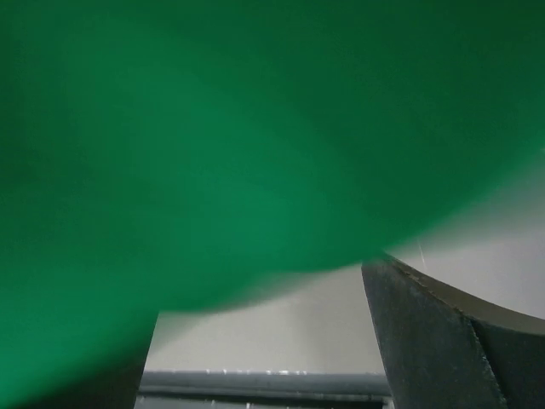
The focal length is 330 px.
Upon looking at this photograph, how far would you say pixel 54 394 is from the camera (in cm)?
7.2

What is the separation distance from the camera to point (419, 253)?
250 mm

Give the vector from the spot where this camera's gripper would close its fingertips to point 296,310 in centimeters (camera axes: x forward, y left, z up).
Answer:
(16.4, -2.7, -7.7)

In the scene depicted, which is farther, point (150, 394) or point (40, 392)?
point (150, 394)

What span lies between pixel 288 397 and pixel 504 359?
13.37 inches

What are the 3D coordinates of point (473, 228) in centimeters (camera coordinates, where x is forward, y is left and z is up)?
(22.9, -14.0, -1.5)

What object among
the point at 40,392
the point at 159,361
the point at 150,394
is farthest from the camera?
the point at 150,394

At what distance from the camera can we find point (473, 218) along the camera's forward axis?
0.23 meters

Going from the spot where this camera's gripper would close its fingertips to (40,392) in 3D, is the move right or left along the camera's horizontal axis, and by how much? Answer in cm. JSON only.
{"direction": "left", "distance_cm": 4.4}

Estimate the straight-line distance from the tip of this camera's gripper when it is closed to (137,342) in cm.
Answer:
6.1

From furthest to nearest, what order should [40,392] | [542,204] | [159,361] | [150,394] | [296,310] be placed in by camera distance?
[150,394] → [159,361] → [296,310] → [542,204] → [40,392]

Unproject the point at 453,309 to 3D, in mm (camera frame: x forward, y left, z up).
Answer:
(80, -44, -25)

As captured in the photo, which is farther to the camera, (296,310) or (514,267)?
(296,310)

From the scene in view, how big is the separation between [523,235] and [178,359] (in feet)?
1.25

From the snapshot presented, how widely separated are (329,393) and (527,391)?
1.009 ft

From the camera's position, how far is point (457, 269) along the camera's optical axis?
0.24 metres

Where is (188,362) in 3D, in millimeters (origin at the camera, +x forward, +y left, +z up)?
(404, 102, -189)

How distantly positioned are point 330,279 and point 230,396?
8.40 inches

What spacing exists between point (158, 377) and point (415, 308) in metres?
0.44

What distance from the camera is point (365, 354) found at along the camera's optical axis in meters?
0.29

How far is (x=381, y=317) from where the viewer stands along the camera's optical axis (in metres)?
0.13

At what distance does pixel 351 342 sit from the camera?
29.6 cm

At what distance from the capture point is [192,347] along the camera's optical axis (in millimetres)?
394

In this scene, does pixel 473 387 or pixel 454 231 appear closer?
pixel 473 387

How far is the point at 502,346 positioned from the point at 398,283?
47mm

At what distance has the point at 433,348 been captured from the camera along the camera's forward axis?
8.5 centimetres

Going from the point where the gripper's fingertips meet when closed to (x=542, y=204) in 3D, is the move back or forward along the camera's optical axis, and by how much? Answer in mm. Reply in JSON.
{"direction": "forward", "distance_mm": 59}
